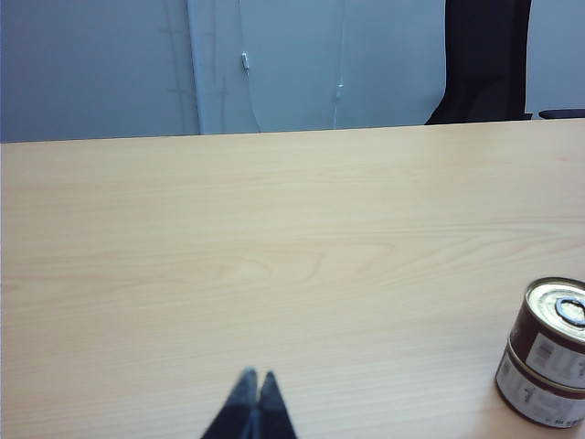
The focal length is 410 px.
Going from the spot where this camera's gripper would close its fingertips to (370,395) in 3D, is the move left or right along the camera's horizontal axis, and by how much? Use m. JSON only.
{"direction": "right", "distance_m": 0.055}

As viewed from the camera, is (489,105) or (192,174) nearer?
(192,174)

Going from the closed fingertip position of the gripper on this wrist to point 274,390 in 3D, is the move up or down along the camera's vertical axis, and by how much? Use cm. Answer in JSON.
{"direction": "down", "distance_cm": 7.3}

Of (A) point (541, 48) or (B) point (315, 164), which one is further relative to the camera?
(A) point (541, 48)

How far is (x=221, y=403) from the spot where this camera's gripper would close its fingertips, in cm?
19.0

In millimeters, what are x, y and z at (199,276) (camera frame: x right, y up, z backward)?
(-91, -51, -374)

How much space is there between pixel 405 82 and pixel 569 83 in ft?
2.877

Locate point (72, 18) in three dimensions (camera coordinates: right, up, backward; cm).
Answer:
(-88.1, 78.2, -161.0)

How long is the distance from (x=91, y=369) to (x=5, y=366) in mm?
61

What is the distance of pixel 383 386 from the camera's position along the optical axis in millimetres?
276

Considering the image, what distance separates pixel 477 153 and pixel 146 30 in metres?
1.529

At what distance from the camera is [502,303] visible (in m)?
0.349

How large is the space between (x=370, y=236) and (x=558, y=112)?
4.577 feet

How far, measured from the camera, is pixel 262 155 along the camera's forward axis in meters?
0.633

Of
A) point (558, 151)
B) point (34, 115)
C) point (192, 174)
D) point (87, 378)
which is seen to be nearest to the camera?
point (87, 378)

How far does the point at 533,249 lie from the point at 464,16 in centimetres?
136.3

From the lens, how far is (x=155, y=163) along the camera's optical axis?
0.602m

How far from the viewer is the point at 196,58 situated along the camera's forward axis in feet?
5.858

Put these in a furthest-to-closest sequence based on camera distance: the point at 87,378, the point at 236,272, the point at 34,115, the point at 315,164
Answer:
the point at 34,115, the point at 315,164, the point at 236,272, the point at 87,378

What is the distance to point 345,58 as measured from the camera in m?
1.904

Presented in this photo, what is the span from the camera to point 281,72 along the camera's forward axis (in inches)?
74.04

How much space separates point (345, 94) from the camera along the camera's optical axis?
6.502 ft

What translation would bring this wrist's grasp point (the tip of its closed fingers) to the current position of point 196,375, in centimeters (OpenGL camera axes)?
(-6.1, -6.7, -18.7)

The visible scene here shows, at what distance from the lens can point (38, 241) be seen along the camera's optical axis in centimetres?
42.1

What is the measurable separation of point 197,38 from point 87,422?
1.766 metres

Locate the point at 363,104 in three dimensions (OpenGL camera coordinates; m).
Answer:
(0.307, 0.564, -2.020)
